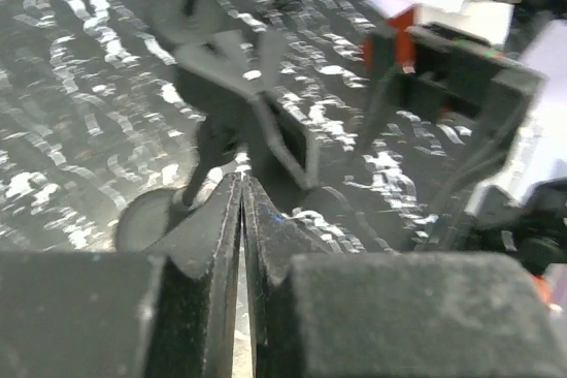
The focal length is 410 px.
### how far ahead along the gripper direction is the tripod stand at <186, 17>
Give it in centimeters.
38.5 centimeters

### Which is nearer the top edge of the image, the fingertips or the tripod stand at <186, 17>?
the tripod stand at <186, 17>

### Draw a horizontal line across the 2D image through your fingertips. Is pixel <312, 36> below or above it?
above

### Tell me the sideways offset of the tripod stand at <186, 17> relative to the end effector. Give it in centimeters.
left by 8.0 centimeters

